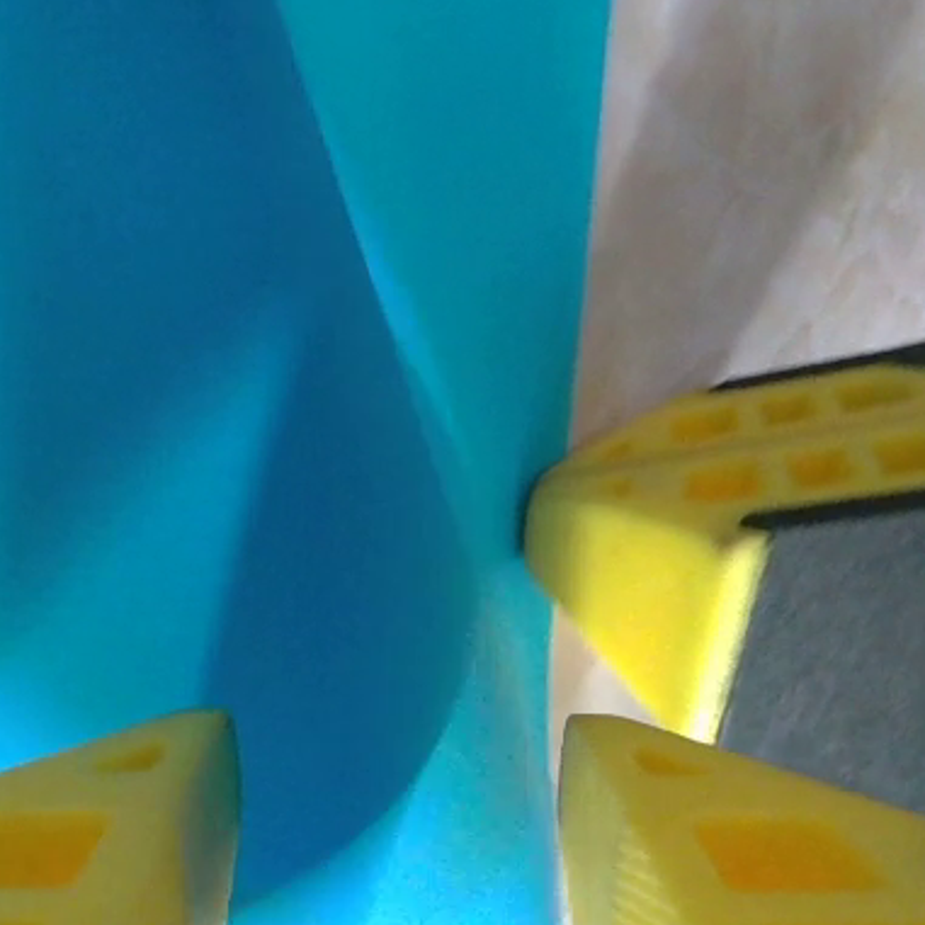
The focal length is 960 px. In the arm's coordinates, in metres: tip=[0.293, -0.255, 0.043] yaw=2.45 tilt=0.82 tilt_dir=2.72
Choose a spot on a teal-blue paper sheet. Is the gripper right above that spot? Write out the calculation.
Teal-blue paper sheet: at (227, 105)
Spot straight below the gripper: (237, 662)
Gap right in the image: about 0.001 m
Gap up in the image: about 0.062 m
Image right, in the arm's axes = (cos(yaw), sin(yaw)) = (cos(2.45), sin(2.45)) = (-0.770, 0.638)
Image up, in the arm's axes = (-sin(yaw), cos(yaw)) = (-0.638, -0.770)
Move = gap right * image right + gap up * image up = 0.001 * (-0.770, 0.638) + 0.062 * (-0.638, -0.770) = (-0.040, -0.047) m
Goal = tip + move = (0.293, -0.255) + (-0.040, -0.047) = (0.253, -0.302) m
Distance to move = sqrt((-0.040)^2 + (-0.047)^2) = 0.062 m
Lined up (within 0.02 m)? 0.062 >= 0.02, so no
